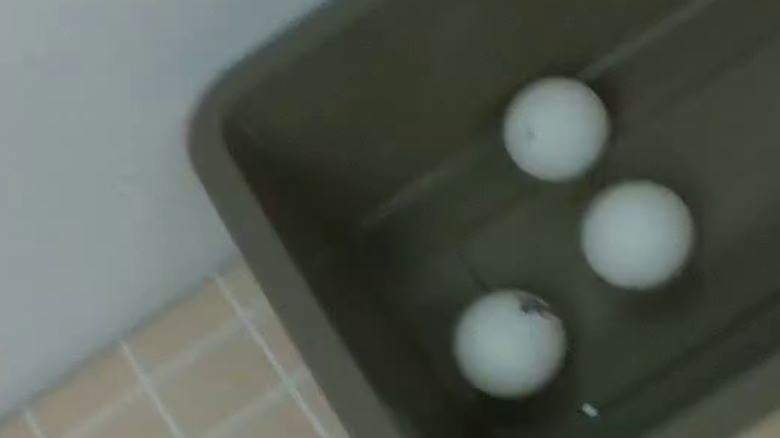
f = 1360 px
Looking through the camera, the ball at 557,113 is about 0.51 m away.
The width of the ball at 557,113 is 0.04 m.
